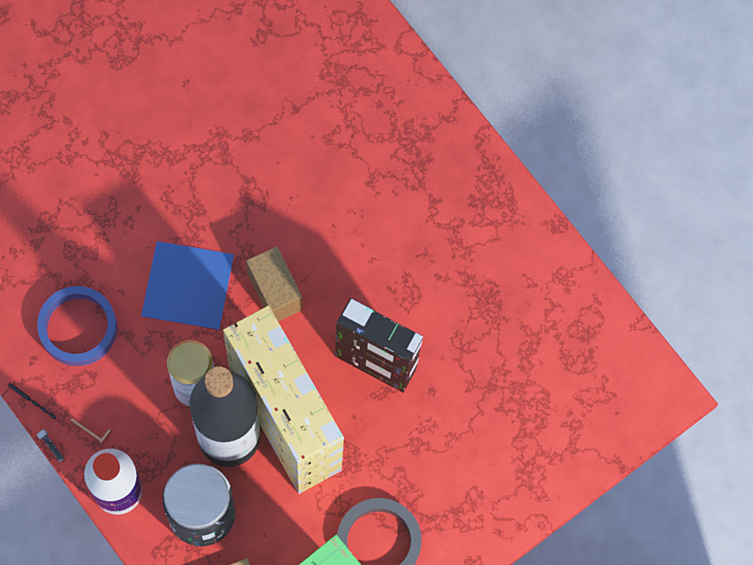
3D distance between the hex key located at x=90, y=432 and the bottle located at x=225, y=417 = 0.28 metres
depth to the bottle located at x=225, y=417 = 2.41 metres
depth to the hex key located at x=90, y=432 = 2.61 metres
